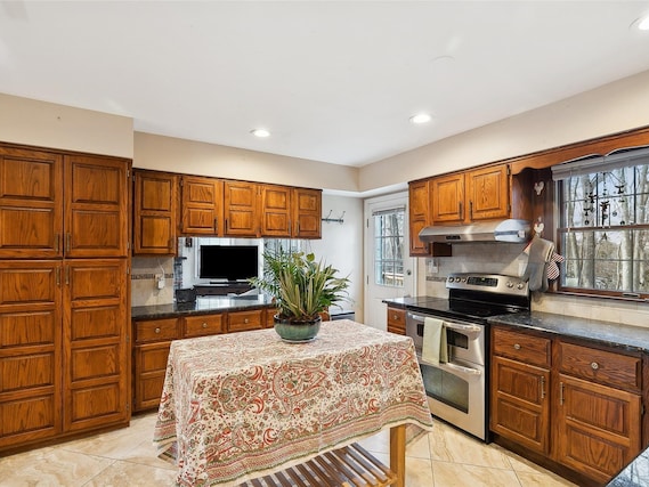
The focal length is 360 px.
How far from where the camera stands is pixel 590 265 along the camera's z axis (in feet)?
9.08

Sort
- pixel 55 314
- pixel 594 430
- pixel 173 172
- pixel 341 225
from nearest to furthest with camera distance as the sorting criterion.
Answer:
pixel 594 430 < pixel 55 314 < pixel 173 172 < pixel 341 225

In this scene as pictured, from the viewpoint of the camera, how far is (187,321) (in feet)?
10.9

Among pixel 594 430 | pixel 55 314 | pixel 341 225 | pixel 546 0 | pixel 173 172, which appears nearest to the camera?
pixel 546 0

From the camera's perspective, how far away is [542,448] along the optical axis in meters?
2.36

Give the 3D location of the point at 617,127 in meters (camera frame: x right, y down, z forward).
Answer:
(1.88, -0.75, 2.31)

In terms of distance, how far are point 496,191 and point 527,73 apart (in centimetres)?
102

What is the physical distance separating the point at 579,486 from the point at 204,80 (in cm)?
347

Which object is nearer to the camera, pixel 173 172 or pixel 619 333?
pixel 619 333

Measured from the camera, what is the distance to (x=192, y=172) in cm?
361

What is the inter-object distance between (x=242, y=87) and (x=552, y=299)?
286 centimetres

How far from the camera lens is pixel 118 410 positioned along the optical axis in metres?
2.93

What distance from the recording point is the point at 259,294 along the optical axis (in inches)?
166

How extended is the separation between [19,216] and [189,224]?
1.30 meters

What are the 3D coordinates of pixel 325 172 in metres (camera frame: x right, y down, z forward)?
(0.02, -0.87, 4.46)

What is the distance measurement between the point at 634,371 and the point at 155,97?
3.44 metres

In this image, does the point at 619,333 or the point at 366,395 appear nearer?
the point at 366,395

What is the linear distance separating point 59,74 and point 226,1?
1398mm

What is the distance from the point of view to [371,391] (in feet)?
5.96

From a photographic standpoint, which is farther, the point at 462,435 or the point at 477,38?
the point at 462,435

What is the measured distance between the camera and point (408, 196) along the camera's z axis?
4.05 m

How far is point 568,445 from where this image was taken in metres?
2.23

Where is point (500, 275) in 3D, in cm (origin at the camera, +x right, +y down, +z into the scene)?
(156, 28, 321)
